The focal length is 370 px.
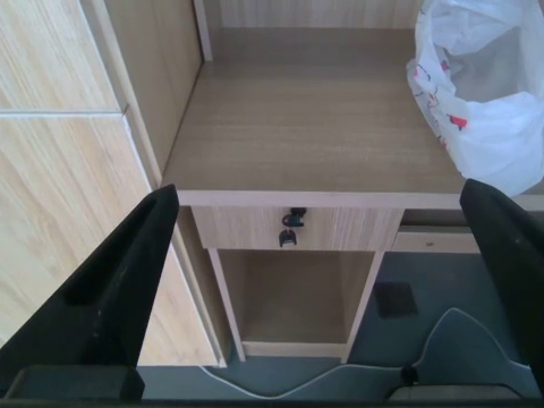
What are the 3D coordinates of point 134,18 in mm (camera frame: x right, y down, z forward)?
(-140, -188, 381)

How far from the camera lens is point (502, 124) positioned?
1.272 feet

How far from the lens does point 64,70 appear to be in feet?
1.15

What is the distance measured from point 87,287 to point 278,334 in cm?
89.1

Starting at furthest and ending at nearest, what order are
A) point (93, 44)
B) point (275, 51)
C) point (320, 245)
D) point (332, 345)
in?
point (332, 345) → point (275, 51) → point (320, 245) → point (93, 44)

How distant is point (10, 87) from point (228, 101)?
291mm

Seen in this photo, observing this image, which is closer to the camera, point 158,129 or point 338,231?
point 158,129

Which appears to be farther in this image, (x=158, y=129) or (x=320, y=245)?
(x=320, y=245)

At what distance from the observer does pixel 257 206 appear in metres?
0.49

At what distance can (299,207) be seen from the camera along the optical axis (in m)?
0.49

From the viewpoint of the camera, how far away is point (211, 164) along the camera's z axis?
1.608 feet

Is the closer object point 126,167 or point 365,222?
point 126,167

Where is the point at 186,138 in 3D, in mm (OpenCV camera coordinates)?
(-120, -91, 525)

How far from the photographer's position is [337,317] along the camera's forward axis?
945mm

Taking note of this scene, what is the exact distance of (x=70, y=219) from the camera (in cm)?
50.4

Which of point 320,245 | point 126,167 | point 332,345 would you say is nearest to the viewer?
point 126,167

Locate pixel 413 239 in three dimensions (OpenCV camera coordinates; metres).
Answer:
(0.211, 0.054, 0.542)

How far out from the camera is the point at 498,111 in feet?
1.25

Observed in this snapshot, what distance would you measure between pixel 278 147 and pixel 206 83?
201 millimetres

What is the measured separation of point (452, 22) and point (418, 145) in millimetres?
242

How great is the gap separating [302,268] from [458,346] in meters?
0.48

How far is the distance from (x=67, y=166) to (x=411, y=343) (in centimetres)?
94.9

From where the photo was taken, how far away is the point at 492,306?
1.06 meters
